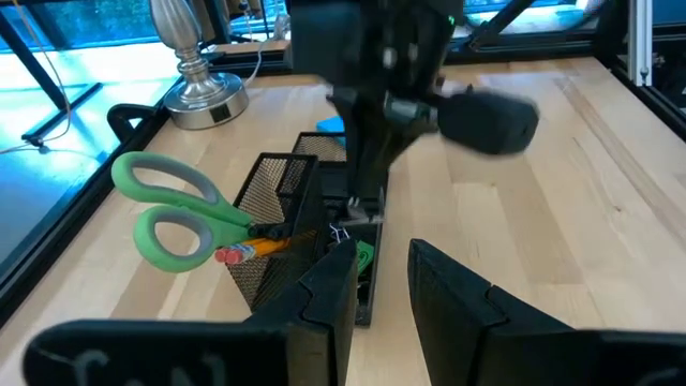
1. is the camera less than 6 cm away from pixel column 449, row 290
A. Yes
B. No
B.
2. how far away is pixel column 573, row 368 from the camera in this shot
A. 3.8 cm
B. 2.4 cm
A.
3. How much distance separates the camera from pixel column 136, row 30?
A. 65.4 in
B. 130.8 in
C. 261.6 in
B.
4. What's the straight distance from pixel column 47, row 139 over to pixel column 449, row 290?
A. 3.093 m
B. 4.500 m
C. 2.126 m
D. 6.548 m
A.
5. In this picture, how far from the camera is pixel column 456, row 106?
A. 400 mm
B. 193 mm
B.
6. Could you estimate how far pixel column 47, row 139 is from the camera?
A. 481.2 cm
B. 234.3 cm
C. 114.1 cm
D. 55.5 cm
B.
